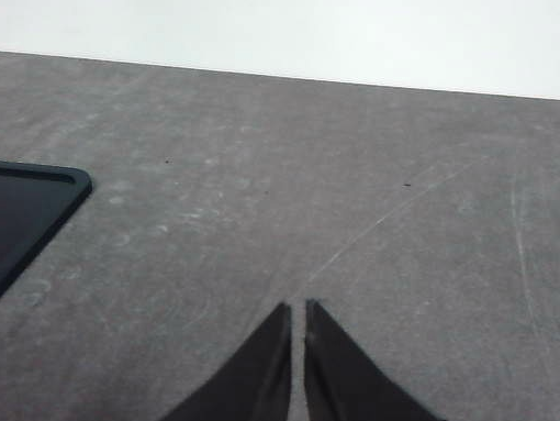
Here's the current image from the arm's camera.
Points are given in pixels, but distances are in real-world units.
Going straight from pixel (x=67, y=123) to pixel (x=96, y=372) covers 343 millimeters.
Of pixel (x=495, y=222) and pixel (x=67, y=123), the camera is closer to pixel (x=495, y=222).
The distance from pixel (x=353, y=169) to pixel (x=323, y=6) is 291 millimeters.
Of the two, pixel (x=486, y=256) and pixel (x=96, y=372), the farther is pixel (x=486, y=256).
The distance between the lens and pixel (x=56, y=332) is 288 millimeters.
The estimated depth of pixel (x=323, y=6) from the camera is 651 millimeters.
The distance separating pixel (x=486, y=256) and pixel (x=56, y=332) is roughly 292 millimeters.
